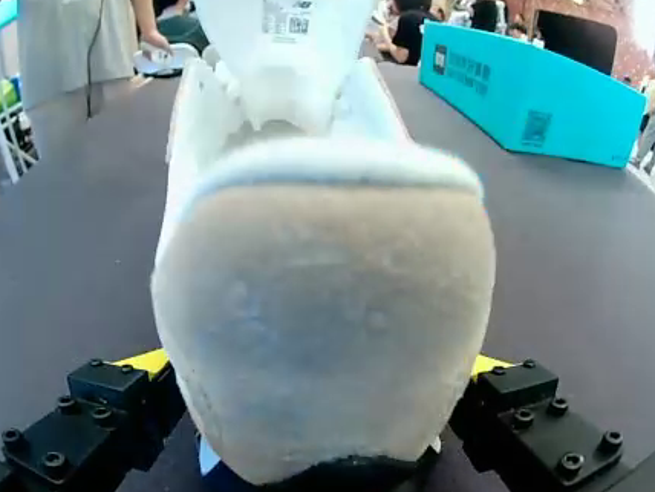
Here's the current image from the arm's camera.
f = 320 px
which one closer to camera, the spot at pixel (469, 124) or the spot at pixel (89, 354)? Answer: spot at pixel (89, 354)
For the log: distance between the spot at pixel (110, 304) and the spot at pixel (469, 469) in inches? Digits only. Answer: 8.1
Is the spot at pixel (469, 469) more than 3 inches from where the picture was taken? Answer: yes
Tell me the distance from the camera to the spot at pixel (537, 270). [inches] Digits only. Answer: 7.6
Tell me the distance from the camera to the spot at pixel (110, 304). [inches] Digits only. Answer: 6.2
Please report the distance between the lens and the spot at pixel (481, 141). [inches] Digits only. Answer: 14.3
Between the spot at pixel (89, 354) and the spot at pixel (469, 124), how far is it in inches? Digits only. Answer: 19.5
